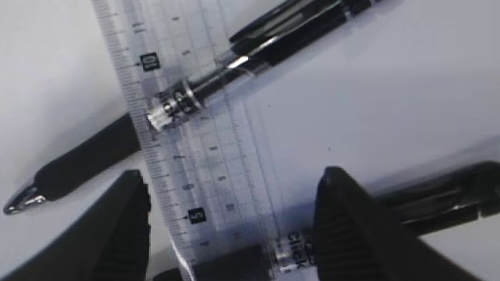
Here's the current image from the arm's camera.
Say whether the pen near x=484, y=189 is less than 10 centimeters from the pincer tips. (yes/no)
yes

